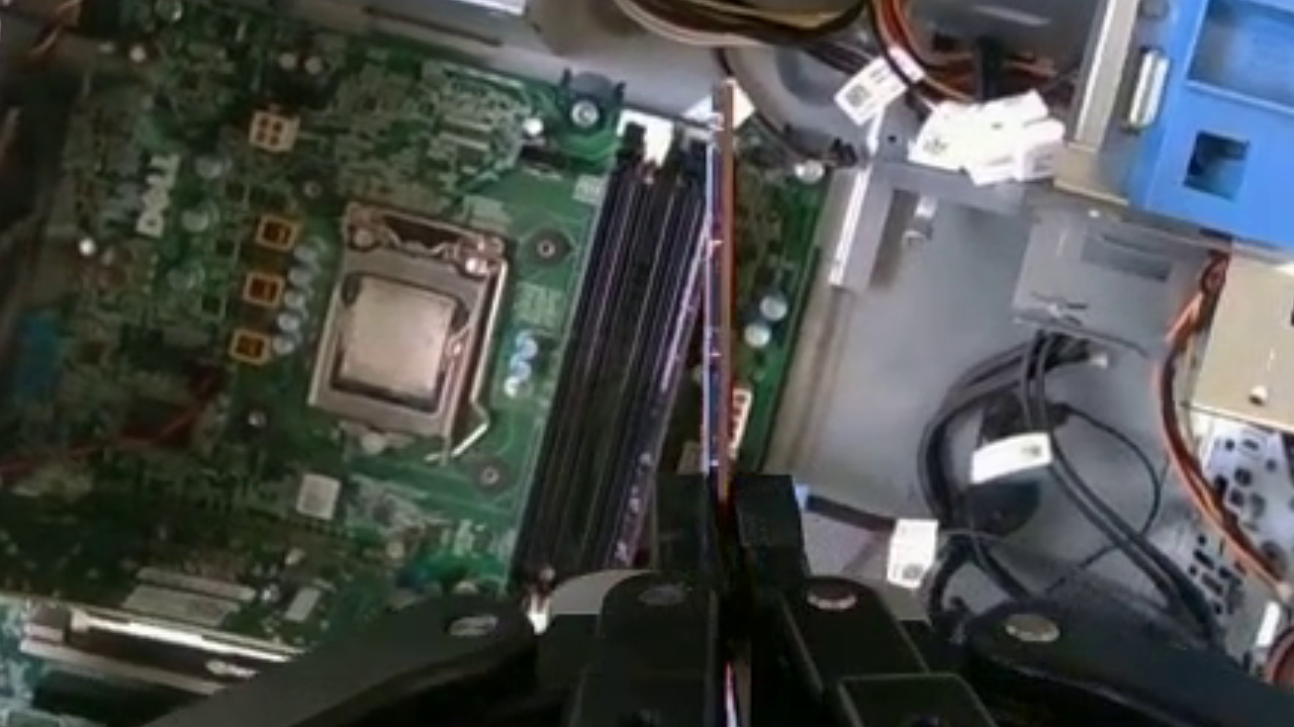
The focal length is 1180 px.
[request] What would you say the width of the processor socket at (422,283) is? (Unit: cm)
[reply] 4.9 cm
